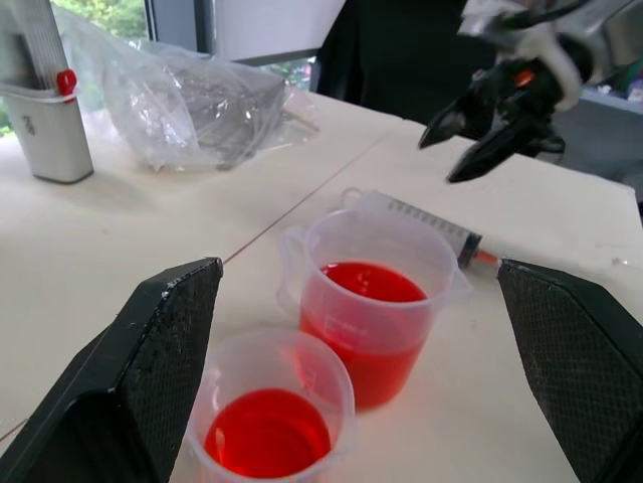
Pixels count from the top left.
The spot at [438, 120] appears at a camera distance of 14.3 inches.
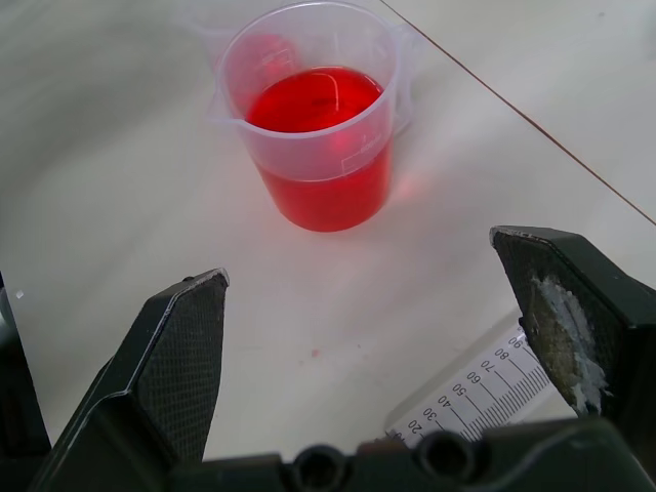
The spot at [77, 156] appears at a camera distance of 12.0 inches.
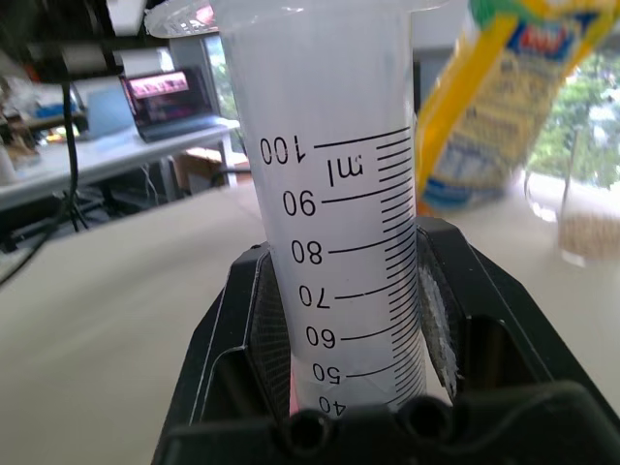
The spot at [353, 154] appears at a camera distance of 2.6 inches.
